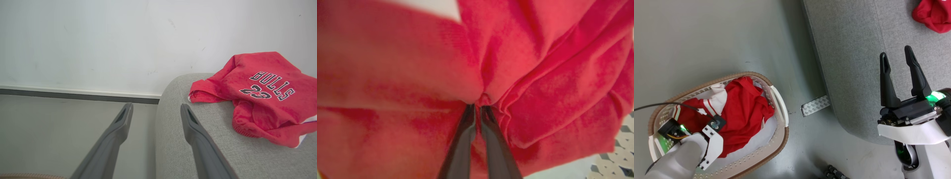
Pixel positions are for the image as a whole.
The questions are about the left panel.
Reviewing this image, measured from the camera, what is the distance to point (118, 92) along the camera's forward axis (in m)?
0.66

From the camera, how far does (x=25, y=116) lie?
0.54 metres

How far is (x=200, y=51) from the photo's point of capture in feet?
1.78

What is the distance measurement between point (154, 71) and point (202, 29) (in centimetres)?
26.7

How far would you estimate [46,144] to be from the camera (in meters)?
0.47

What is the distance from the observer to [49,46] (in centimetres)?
49.9

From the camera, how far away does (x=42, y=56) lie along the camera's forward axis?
523 mm

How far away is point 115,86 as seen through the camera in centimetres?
64.1

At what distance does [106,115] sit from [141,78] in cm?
26.3

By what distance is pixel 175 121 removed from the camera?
0.837ft

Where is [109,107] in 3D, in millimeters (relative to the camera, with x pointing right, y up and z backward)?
(-270, -47, -666)

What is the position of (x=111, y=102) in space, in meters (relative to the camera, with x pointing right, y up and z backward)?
(-0.272, -0.018, -0.701)

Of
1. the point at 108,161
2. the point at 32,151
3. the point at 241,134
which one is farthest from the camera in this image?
the point at 32,151

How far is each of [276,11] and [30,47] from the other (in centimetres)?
103.3

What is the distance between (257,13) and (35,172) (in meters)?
1.00

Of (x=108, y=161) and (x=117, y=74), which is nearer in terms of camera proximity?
(x=108, y=161)

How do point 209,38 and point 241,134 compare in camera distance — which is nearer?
point 241,134
